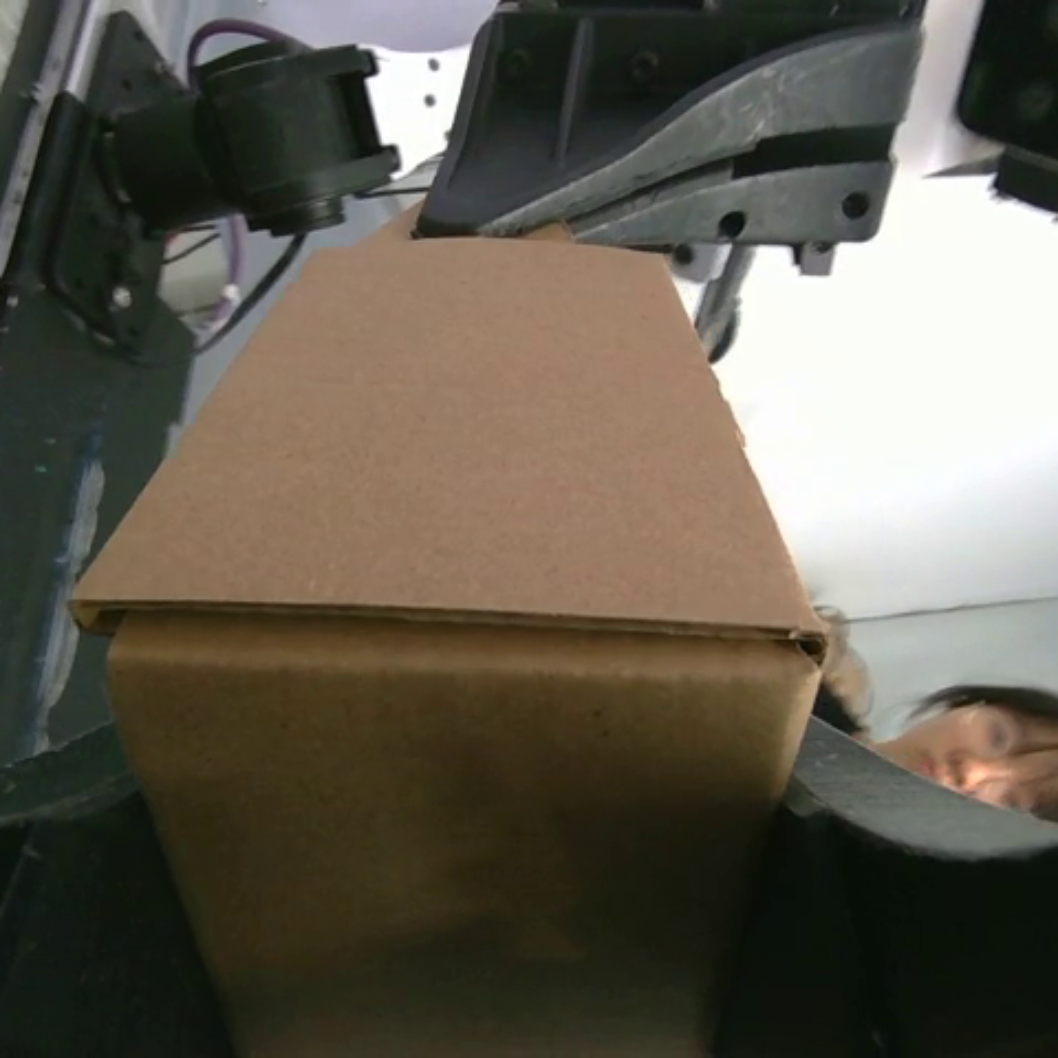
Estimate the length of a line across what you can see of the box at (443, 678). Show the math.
Actual span ≈ 6.0 cm
Opposite edges: (144, 790), (786, 550)
Span in pixels = √((786 − 144)² + (790 − 550)²) = 685 px
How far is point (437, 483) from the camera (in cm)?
8.2
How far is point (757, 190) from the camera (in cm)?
20.2
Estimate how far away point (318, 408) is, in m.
0.094
